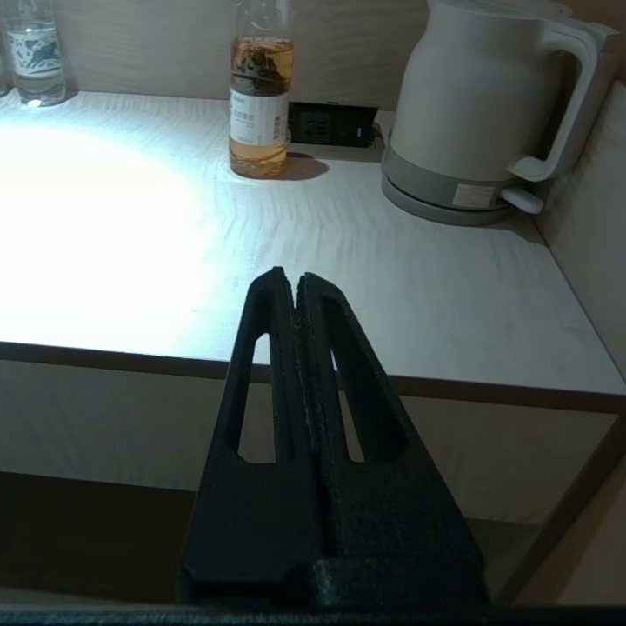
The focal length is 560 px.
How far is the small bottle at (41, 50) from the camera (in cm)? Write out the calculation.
Actual size: about 6.1 cm
Edges: (11, 55), (59, 48)
Size in the image = sqrt((59 - 11)^2 + (55 - 48)^2) = 49 px
Depth = focal length * actual size / size in the image = 560 * 6.1 / 49 = 69.7 cm
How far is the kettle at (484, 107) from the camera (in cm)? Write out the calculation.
Actual size: about 16.8 cm
Edges: (403, 81), (584, 141)
Size in the image = sqrt((584 - 403)^2 + (141 - 81)^2) = 191 px
Depth = focal length * actual size / size in the image = 560 * 16.8 / 191 = 49.3 cm
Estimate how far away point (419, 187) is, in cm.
54.7
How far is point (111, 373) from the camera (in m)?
0.413
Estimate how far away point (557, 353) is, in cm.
42.4
